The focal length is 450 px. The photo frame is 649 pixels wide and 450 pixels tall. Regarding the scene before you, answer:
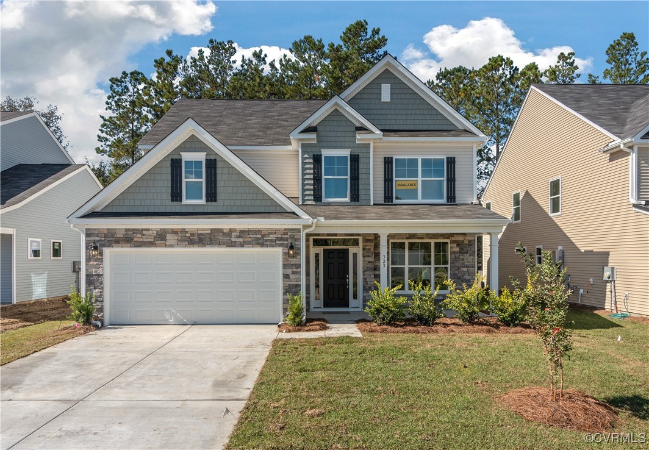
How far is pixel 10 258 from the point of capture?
52.5 feet

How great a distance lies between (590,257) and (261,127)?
12.4m

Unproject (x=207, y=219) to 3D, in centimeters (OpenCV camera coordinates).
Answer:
(-312, -15, 1195)

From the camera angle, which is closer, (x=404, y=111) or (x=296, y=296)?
(x=296, y=296)

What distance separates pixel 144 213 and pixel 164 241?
3.11ft

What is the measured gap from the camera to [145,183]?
487 inches

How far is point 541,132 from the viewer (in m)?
18.2

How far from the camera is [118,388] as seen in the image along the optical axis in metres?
7.03

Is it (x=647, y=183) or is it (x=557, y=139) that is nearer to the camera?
(x=647, y=183)

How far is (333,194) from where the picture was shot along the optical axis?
1465 centimetres

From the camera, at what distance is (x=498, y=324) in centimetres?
1180

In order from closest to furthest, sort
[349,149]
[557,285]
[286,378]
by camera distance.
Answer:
[557,285]
[286,378]
[349,149]

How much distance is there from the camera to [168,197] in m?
12.4

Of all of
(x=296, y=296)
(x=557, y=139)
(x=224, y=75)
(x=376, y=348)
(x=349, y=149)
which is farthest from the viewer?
(x=224, y=75)

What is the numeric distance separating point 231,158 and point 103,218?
3710 mm

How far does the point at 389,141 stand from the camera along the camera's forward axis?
14734 mm

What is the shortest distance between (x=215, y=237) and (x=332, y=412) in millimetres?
7302

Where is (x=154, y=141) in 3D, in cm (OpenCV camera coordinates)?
(-584, -286, 1545)

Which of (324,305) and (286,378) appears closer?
(286,378)

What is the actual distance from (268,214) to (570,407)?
841 cm

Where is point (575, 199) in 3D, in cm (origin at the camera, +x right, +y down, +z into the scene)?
(903, -93, 1617)

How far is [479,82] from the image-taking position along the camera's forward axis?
29062 millimetres

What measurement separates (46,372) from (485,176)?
33118mm
